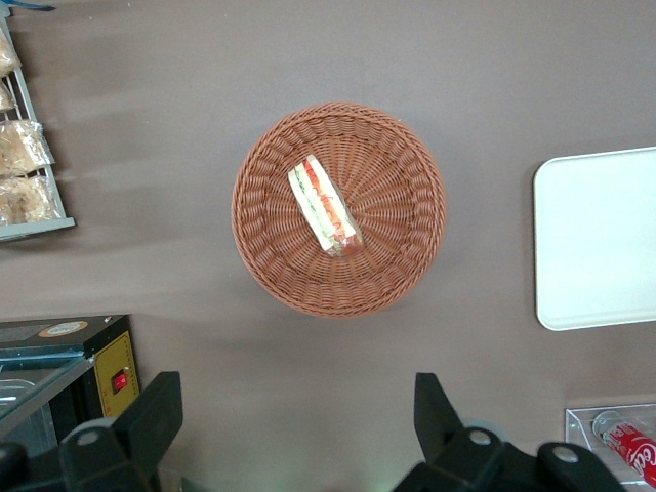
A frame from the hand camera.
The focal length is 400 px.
Measured from the camera, the spot at (x=67, y=205) is 23.7 in away.
Looking through the camera, the basket near (x=267, y=267) is about 22.6 in away.
The depth of the spot at (x=247, y=91) is 22.4 in.
The estimated distance from the basket near (x=267, y=267) to the spot at (x=62, y=273) is 13.2 in.
The distance from the spot at (x=364, y=246) to the spot at (x=247, y=91) is 11.0 in.
The distance from the camera to the spot at (x=62, y=273) comes out to 24.5 in.
Seen from the camera, of the spot at (x=463, y=451) and the spot at (x=129, y=192) the further one is the spot at (x=129, y=192).
